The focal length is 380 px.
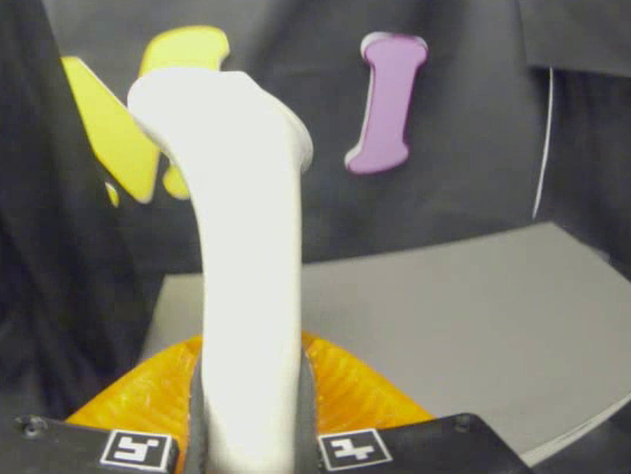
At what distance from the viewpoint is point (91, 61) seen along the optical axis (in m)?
0.498

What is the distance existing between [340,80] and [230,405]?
0.643m

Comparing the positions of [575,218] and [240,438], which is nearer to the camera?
[240,438]

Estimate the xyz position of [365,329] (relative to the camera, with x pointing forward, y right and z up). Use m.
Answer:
(0.359, 0.050, -0.102)

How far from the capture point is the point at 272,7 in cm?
51.6

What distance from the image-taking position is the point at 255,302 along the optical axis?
0.384 ft

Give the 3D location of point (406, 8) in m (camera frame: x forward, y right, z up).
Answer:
(0.574, 0.188, 0.468)

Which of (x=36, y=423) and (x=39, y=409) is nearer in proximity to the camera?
(x=36, y=423)

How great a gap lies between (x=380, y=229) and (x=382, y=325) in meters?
0.488

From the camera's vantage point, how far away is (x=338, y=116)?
25.94 inches

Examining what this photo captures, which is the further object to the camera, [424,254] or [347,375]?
[424,254]

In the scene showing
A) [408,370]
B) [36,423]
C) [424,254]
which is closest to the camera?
[36,423]

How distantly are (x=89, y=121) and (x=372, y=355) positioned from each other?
60.0 cm

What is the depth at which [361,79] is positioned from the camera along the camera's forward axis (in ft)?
2.069

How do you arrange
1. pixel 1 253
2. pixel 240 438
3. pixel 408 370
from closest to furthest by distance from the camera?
pixel 240 438 → pixel 1 253 → pixel 408 370

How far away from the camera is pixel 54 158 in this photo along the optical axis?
186 mm

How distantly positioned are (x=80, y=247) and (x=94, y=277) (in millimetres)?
30

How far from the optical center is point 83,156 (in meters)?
0.212

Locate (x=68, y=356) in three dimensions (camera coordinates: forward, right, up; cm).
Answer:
(21.7, -16.7, -10.3)

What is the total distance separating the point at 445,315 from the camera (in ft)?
1.198

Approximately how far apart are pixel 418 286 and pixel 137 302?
290mm

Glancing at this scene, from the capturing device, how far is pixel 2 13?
0.120 meters

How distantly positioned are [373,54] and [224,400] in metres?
0.676
